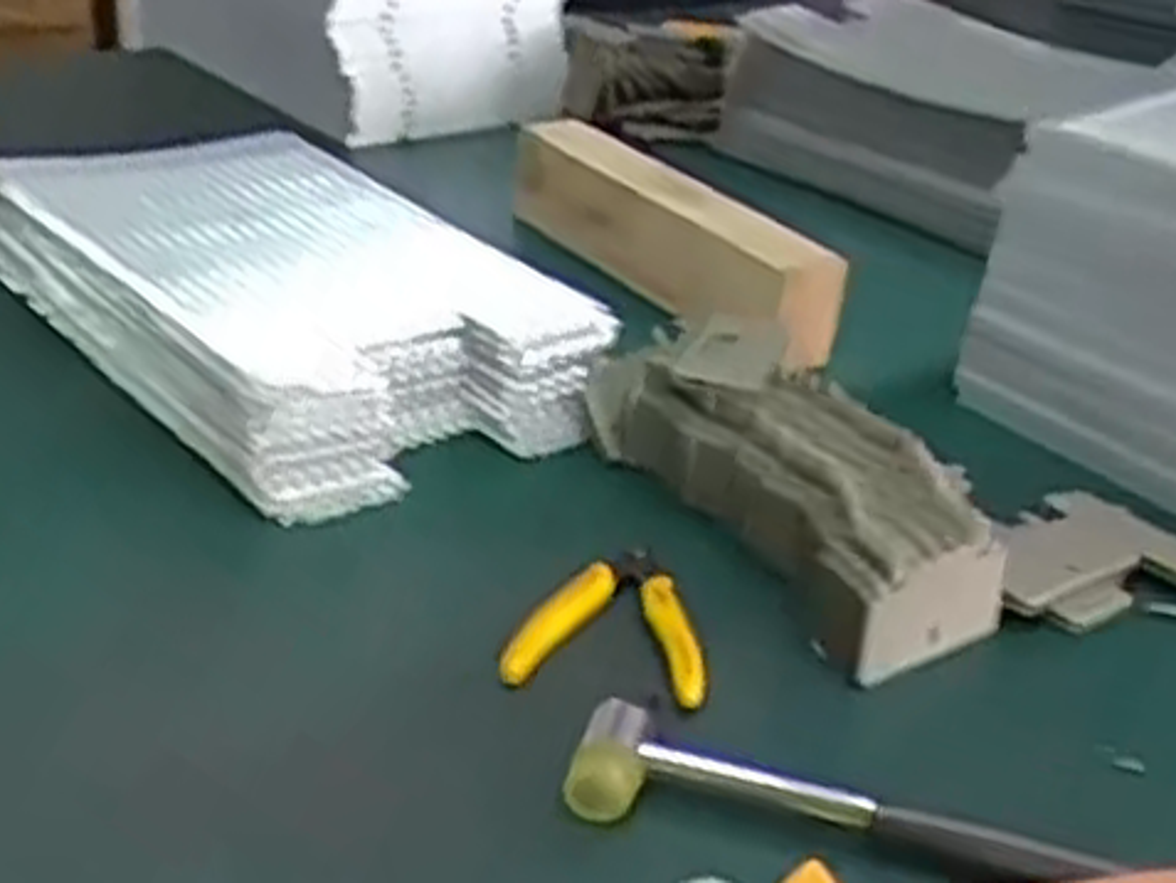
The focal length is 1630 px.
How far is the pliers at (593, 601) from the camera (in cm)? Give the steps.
Opposite edges: (497, 656), (705, 655)
Physical span across the line of sight ≈ 8.6 cm
Span in pixels = sqrt((705 - 497)^2 + (656 - 655)^2) = 208 px
Distance = focal length * physical span / span in pixels = 1630 * 8.6 / 208 = 67.4 cm
